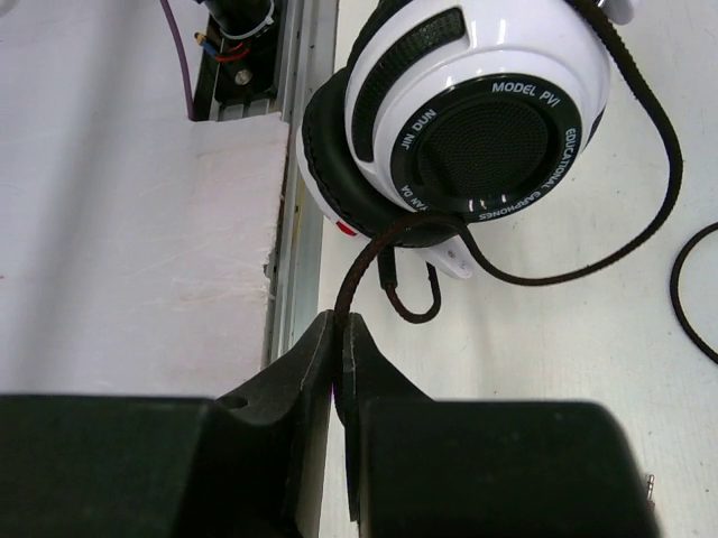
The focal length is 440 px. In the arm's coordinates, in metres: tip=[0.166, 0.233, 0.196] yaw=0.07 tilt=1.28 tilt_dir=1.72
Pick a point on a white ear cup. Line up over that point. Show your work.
White ear cup: at (482, 112)
Where the gripper would land: (340, 324)
Gap right in the image ≈ 0.052 m
Gap up in the image ≈ 0.062 m
Image right, in the arm's axes = (cos(yaw), sin(yaw)) = (cos(0.07), sin(0.07)) = (0.998, 0.070)
Image up, in the arm's axes = (-sin(yaw), cos(yaw)) = (-0.070, 0.998)
Move = gap right * image right + gap up * image up = 0.052 * (0.998, 0.070) + 0.062 * (-0.070, 0.998) = (0.048, 0.066) m
New position = tip + move = (0.166, 0.233) + (0.048, 0.066) = (0.214, 0.299) m
Length of the move = sqrt(0.048^2 + 0.066^2) = 0.082 m
Lined up already (within 0.02 m)? 0.082 >= 0.02, so no
